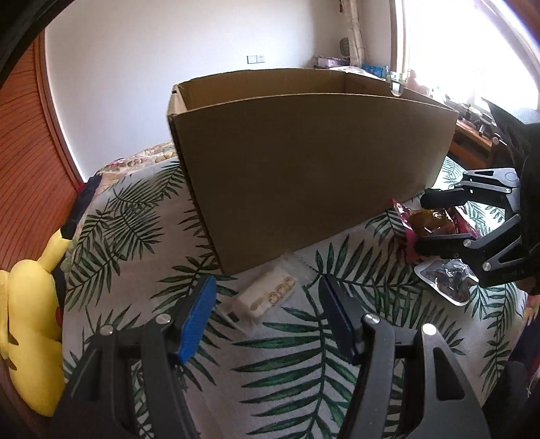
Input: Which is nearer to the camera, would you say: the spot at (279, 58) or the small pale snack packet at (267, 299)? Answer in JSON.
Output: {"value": "small pale snack packet at (267, 299)"}
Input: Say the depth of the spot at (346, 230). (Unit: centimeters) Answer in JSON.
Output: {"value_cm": 18.4}
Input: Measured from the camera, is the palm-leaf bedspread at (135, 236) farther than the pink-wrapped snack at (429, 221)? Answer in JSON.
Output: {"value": true}
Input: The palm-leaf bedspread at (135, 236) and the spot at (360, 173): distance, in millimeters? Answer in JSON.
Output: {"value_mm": 220}
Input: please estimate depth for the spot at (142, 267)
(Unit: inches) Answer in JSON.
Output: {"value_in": 6.4}
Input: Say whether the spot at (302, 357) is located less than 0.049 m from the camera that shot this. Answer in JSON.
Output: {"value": false}
